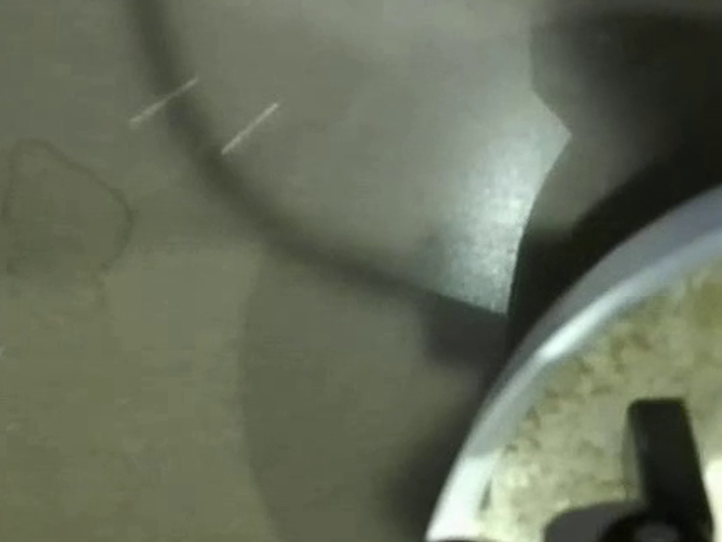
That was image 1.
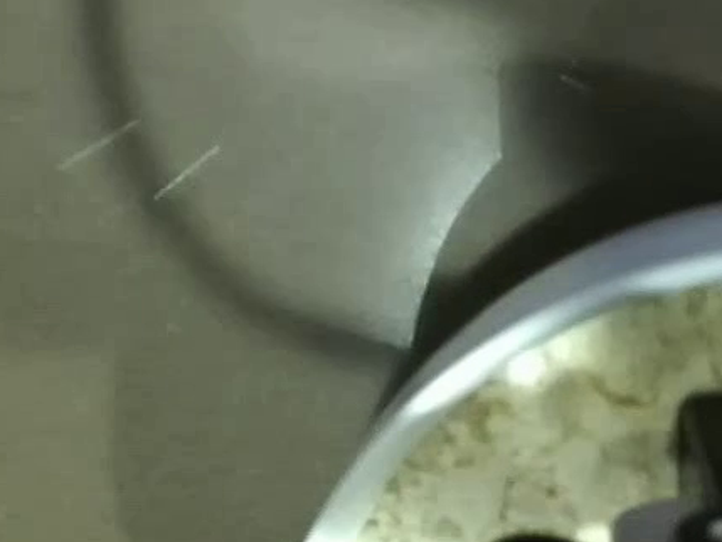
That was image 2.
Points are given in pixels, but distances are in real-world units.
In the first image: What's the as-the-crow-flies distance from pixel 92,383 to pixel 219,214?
4.9 cm
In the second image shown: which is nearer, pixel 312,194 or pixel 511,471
Pixel 511,471
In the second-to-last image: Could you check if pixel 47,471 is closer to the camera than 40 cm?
Yes
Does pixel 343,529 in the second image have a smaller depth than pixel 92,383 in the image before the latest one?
Yes
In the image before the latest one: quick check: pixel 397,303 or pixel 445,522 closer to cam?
Pixel 445,522
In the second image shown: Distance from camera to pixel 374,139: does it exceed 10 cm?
Yes
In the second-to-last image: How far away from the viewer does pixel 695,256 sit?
16.4 cm
